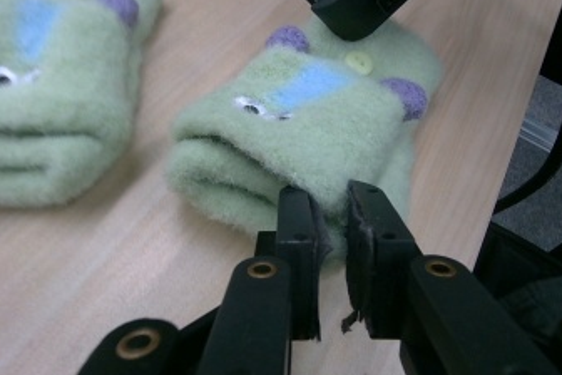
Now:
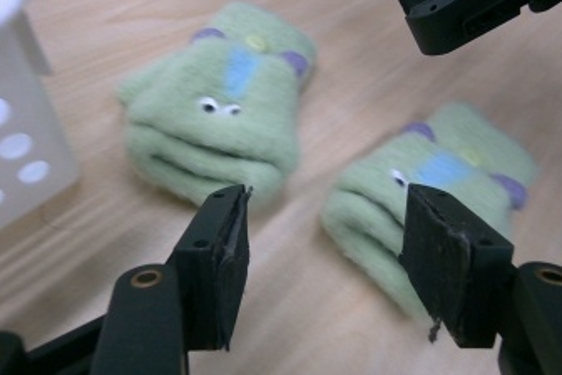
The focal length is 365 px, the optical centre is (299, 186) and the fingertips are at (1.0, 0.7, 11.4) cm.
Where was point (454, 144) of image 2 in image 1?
[336, 49]
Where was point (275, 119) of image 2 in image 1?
[86, 78]
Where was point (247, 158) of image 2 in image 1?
[50, 133]
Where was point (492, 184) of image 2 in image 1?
[379, 90]
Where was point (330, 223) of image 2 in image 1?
[175, 184]
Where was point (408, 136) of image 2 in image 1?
[267, 53]
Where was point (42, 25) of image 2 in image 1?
out of view
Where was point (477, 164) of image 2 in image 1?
[367, 70]
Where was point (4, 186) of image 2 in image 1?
out of view
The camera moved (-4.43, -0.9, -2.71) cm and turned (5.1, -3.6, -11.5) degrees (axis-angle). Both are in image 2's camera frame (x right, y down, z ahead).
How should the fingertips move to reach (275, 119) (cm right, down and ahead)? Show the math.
In image 1: (86, 78)
Lens distortion: small
Corrected for the turn = (86, 78) rotated by (-5.1, 3.6, 11.5) degrees = (141, 80)
Disparity in x = 141 − 275 = -134 px
Pixels from centre = 141 − 299 = -158 px
Depth = (focal length × move right − pixels from centre × move ahead) / disparity = (365 × (-4.43) − (-158) × (-2.71)) / (-134) = (-1616.95 − 428.18) / (-134) = -2045.13 / (-134) = 15.3 cm
Right of the camera = (x − centre x) × depth / focal length = (275 − 299) × 15.3 / 365 = -1.0 cm
Down from the camera = (y − centre y) × depth / focal length = (119 − 186) × 15.3 / 365 = -2.8 cm
From the fingertips = (right, down, depth) − fingertips = (-1.0, -2.8, 15.3) − (1.0, 0.7, 11.4) = (-2.0, -3.5, 3.9) cm
Would closing now pinch that exact spot? no
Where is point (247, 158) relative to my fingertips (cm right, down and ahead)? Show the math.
In image 1: (50, 133)
Lens distortion: small
Corrected for the turn = (50, 133) rotated by (-5.1, 3.6, 11.5) degrees = (97, 123)
Disparity in x = 97 − 247 = -150 px
Pixels from centre = 97 − 299 = -202 px
Depth = (focal length × move right − pixels from centre × move ahead) / disparity = (365 × (-4.43) − (-202) × (-2.71)) / (-150) = (-1616.95 − 547.42) / (-150) = -2164.37 / (-150) = 14.4 cm
Right of the camera = (x − centre x) × depth / focal length = (247 − 299) × 14.4 / 365 = -2.1 cm
Down from the camera = (y − centre y) × depth / focal length = (158 − 186) × 14.4 / 365 = -1.1 cm
From the fingertips = (right, down, depth) − fingertips = (-2.1, -1.1, 14.4) − (1.0, 0.7, 11.4) = (-3.1, -1.8, 3.0) cm
Would closing now pinch that exact spot? no
